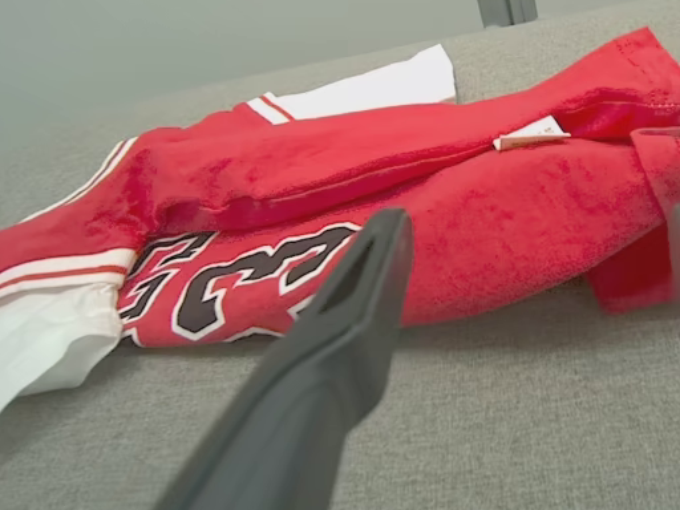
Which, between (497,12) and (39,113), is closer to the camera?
(497,12)

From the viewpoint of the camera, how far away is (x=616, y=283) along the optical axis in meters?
0.216

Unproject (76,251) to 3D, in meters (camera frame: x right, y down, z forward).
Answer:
(-0.115, -0.003, 0.335)

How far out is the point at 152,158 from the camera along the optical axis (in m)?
0.327

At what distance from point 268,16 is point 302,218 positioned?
0.650m

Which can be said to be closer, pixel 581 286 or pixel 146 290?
pixel 581 286

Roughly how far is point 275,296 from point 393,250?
15.9 centimetres

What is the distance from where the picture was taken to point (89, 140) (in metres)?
0.522

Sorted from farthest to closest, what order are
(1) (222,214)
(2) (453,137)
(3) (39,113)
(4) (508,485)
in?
(3) (39,113) > (1) (222,214) > (2) (453,137) > (4) (508,485)

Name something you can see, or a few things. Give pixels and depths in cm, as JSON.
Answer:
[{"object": "jersey", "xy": [264, 214], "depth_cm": 30.3}]

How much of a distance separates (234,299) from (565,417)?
0.428 ft

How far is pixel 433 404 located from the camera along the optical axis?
0.230 metres

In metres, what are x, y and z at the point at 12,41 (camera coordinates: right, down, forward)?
(-0.437, -0.294, 0.996)

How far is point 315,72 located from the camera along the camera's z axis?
0.509 meters

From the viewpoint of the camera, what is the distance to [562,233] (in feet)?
0.644

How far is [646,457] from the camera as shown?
18.9 cm

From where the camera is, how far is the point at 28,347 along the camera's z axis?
0.296m

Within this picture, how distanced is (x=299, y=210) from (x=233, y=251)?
0.034 metres
